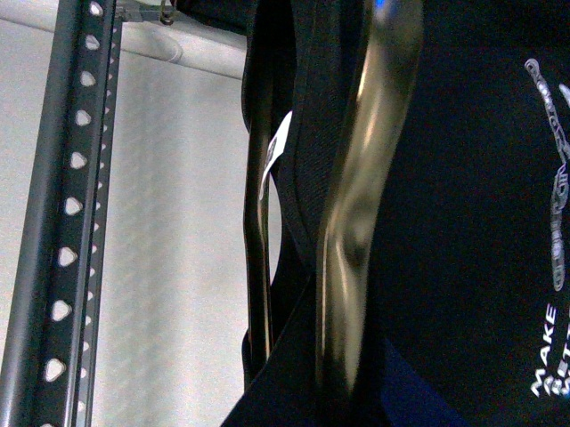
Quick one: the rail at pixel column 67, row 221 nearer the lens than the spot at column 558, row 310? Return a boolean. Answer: False
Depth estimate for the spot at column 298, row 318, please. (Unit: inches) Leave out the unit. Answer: 2.9
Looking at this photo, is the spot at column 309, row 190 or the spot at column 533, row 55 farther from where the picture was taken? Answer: spot at column 533, row 55
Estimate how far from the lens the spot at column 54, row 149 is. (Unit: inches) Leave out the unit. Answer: 14.4
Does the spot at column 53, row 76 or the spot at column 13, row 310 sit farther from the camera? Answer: spot at column 53, row 76
